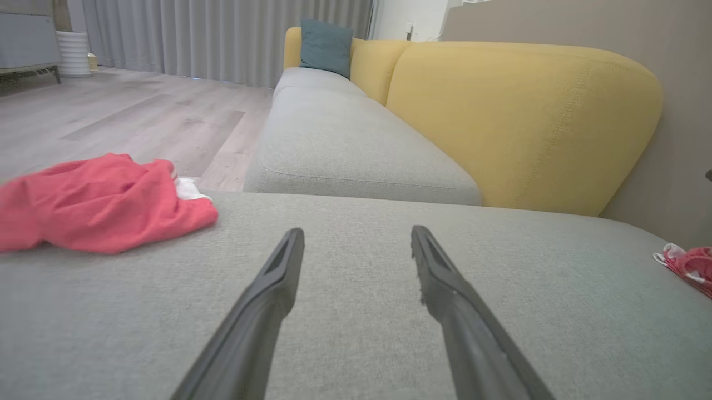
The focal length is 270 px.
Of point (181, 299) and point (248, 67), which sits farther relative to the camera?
point (248, 67)

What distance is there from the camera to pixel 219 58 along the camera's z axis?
3.046 meters

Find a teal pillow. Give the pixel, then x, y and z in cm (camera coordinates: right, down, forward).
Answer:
(326, 46), at (-26.5, -146.1, 236.3)

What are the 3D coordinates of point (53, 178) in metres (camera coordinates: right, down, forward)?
(-0.290, -0.033, 0.244)

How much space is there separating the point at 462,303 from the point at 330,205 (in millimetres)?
326

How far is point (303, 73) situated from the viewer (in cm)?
194.5

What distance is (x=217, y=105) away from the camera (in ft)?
7.183

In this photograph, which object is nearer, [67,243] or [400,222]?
[67,243]

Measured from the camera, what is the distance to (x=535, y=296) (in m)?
0.271

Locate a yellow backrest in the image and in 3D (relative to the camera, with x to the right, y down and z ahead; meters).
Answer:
[523,116], at (0.388, -0.224, 0.621)

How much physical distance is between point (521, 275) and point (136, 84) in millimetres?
3237

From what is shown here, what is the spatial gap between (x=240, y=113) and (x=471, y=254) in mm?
2235

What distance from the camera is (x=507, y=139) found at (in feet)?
2.169

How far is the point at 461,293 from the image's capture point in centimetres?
7.2

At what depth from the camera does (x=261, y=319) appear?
0.219ft

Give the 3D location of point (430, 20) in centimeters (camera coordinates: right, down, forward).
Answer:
(48.8, -126.2, 174.8)

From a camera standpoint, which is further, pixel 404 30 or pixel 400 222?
pixel 404 30

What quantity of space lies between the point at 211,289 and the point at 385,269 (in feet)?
0.518

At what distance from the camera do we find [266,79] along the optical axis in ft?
10.690
